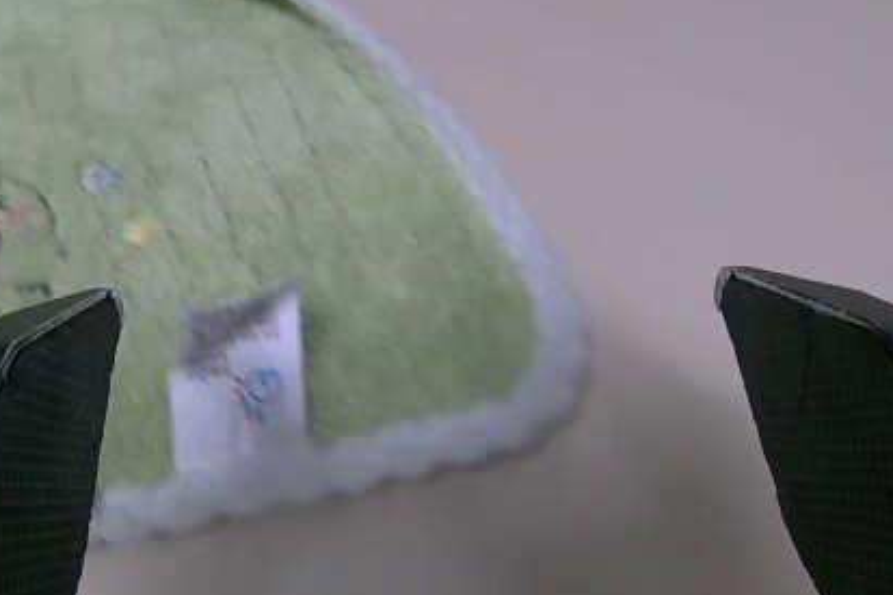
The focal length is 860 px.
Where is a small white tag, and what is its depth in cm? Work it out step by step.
Location: (241, 377)
Edges: (168, 383), (302, 375)
Apparent span = sqrt((302 - 168)^2 + (383 - 375)^2) = 134 px
Physical span ≈ 2.4 cm
Distance = focal length * physical span / apparent span = 860 * 2.4 / 134 = 15.4 cm
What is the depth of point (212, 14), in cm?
23.6
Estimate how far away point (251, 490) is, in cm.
14.1
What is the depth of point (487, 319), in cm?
16.8
